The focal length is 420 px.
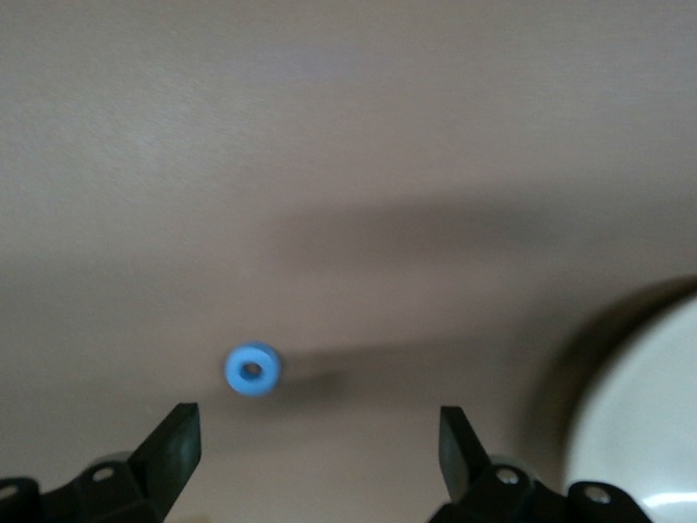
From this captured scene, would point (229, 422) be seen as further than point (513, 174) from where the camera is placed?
Yes

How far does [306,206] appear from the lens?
198 millimetres

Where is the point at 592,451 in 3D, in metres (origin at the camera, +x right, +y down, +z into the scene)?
(0.129, 0.100, 0.222)

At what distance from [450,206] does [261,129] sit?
9.4 centimetres

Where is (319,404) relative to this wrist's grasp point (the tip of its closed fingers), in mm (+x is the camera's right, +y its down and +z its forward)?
(-6, 14, 55)

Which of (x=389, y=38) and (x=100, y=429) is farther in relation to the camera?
(x=100, y=429)

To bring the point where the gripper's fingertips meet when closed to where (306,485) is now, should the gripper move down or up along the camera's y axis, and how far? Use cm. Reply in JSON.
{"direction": "down", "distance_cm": 6.1}

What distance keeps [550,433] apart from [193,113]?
0.791 ft

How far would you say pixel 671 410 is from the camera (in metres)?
0.221

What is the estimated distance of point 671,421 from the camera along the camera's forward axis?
0.222 meters

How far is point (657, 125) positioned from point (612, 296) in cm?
8.3

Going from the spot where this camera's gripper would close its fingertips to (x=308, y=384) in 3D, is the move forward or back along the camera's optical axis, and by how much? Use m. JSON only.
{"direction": "forward", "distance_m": 0.052}

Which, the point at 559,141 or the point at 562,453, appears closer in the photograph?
the point at 559,141

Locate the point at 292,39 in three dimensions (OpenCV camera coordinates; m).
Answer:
(-0.026, -0.098, 0.183)

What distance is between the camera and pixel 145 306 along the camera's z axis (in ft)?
0.674

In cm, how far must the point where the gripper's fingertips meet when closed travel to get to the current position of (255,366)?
6.2

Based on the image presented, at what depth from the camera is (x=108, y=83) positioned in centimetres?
18.4

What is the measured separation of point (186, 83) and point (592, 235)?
203 mm

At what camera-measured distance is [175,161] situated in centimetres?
19.2

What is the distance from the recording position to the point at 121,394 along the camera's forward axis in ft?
0.704

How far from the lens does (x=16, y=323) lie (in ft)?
0.674

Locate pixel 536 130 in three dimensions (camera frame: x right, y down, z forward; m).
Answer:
(0.085, -0.061, 0.193)

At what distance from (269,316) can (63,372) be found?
10.9cm

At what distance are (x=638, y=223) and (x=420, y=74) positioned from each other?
0.128 m

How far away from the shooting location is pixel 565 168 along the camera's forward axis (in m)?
0.197
